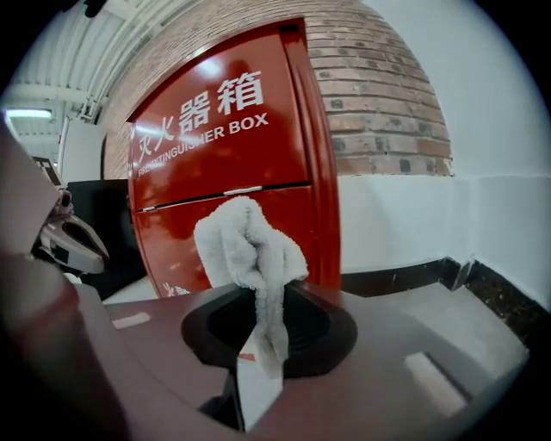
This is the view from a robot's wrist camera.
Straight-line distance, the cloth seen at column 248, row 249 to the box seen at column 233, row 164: 78 millimetres.
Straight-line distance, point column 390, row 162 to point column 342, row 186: 173 millimetres.
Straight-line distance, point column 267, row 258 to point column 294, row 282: 28 millimetres.
